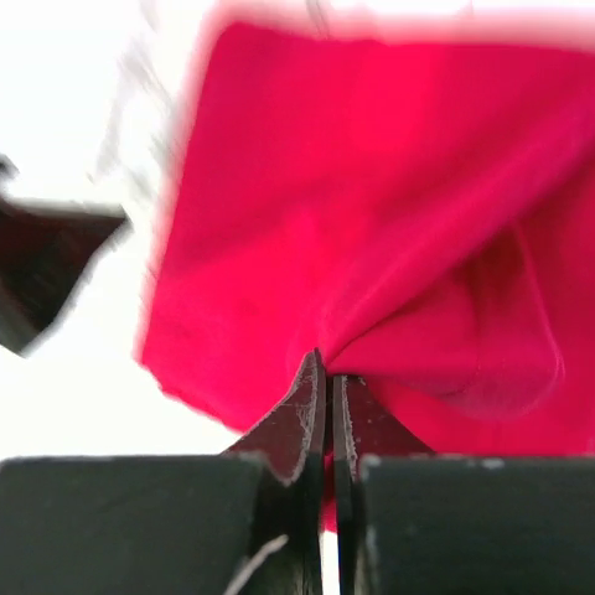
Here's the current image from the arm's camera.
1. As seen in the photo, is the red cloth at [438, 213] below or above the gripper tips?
above
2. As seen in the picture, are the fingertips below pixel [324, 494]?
no
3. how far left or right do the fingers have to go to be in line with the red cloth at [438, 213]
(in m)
right 0.044 meters
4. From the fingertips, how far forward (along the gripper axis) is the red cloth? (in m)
approximately 0.078 meters
